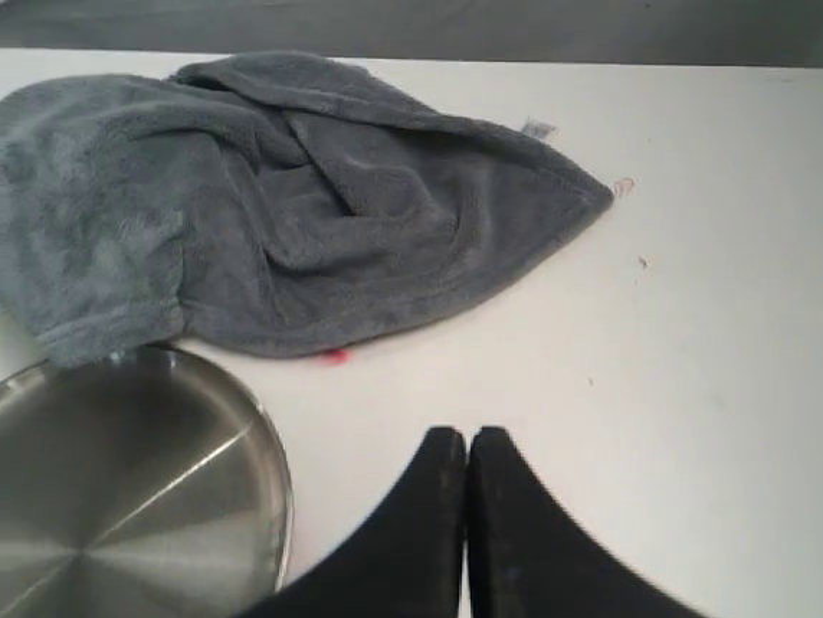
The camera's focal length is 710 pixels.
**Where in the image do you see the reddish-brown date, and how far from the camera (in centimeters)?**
No reddish-brown date in view, so I can't say.

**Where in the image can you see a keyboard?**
I don't see the keyboard anywhere in the frame.

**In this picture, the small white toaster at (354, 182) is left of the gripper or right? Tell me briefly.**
There isn't a small white toaster in this view.

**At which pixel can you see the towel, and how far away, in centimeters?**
(287, 202), 53 centimeters

